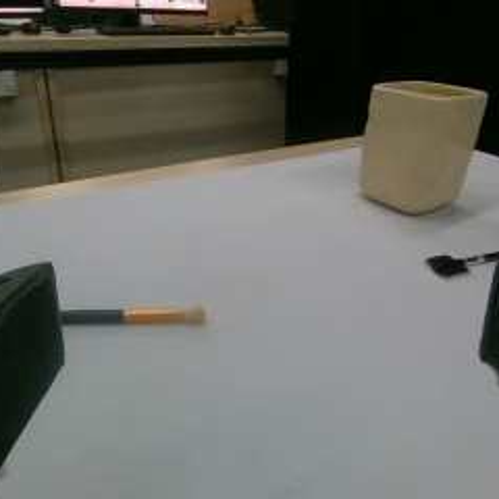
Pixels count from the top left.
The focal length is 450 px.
Query: With the camera turned upside down around its lens axis, which side of the orange ferrule would the cream square cup be on, right or left?
A: right B: left
Result: B: left
Query: From the camera's view, a person staring at the orange ferrule hears 'look at the cream square cup'. Which way do they turn, right or left?
A: right B: left
Result: A: right
